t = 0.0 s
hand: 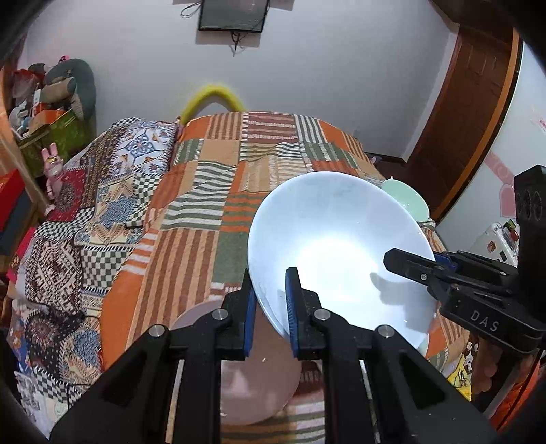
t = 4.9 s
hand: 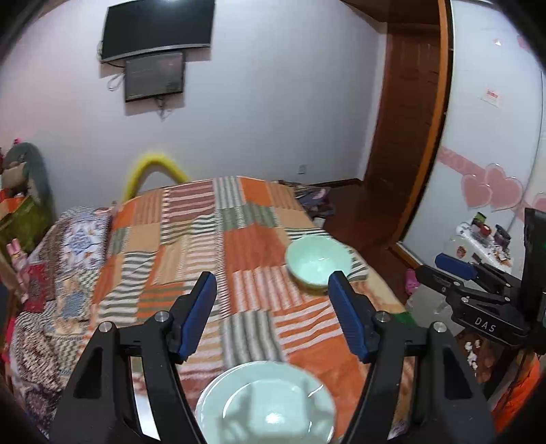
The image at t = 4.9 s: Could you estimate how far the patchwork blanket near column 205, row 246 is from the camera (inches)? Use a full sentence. The image puts the patchwork blanket near column 205, row 246 at a depth of 21.5 inches.
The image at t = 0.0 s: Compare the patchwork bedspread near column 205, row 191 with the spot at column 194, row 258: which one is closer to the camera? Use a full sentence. Weighing the patchwork bedspread near column 205, row 191 against the spot at column 194, row 258 for camera distance, the nearer is the spot at column 194, row 258.
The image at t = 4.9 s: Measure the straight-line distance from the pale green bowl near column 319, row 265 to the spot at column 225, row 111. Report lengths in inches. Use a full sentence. The straight-line distance between the pale green bowl near column 319, row 265 and the spot at column 225, row 111 is 50.6 inches.
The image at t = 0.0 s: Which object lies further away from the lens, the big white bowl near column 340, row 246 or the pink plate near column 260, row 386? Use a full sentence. Between the pink plate near column 260, row 386 and the big white bowl near column 340, row 246, the one that lies farther from the camera is the pink plate.
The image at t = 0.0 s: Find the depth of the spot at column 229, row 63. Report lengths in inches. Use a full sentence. The camera sees the spot at column 229, row 63 at a depth of 42.0 inches.
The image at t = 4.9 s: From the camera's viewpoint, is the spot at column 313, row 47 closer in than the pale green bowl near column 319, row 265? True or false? false
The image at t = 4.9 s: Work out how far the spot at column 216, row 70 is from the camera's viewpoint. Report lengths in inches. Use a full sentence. The distance between the lens and the spot at column 216, row 70 is 43.5 inches.
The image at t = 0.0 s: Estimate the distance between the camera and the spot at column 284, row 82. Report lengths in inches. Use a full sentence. Looking through the camera, the spot at column 284, row 82 is about 49.8 inches away.
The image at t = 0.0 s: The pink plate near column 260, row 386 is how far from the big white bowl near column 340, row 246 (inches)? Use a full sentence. The segment joining the big white bowl near column 340, row 246 and the pink plate near column 260, row 386 has a length of 8.0 inches.
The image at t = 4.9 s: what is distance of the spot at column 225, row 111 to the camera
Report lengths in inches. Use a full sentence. Seen from the camera, the spot at column 225, row 111 lies at a depth of 51.5 inches.
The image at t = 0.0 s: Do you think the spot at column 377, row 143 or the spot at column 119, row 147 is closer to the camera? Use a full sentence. Of the spot at column 377, row 143 and the spot at column 119, row 147, the lower depth value goes to the spot at column 119, row 147.
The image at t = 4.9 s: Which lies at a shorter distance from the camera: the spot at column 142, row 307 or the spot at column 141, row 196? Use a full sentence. In the comparison between the spot at column 142, row 307 and the spot at column 141, row 196, the closer to the camera is the spot at column 142, row 307.
